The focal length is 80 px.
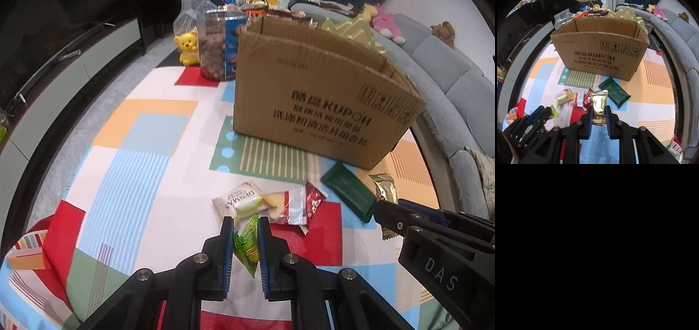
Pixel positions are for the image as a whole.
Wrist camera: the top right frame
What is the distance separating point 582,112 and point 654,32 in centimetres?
183.1

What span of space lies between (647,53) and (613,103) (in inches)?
11.56

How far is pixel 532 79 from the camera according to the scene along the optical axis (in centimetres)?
27.9

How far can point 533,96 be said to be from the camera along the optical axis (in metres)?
0.24

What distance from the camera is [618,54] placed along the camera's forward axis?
0.15 metres

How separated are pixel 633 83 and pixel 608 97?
0.320 ft

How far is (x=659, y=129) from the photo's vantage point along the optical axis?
0.562 ft

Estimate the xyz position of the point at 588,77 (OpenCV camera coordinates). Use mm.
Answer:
(-36, -32, 260)

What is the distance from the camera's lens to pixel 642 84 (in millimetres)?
240

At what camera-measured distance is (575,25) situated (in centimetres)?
22.2

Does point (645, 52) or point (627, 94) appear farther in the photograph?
point (645, 52)

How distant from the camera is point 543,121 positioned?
10.3 centimetres

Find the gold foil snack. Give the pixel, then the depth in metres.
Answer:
[599,105], 0.115 metres

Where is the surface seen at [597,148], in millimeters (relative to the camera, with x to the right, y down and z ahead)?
(-4, 173, 170)

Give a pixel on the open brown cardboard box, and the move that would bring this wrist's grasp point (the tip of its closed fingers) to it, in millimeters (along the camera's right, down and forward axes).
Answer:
(600, 55), offset (3, -110, 44)

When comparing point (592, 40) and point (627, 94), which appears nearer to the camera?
point (592, 40)

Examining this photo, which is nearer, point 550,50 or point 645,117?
point 645,117

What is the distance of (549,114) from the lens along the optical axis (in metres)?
0.13

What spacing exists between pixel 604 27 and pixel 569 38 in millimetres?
154
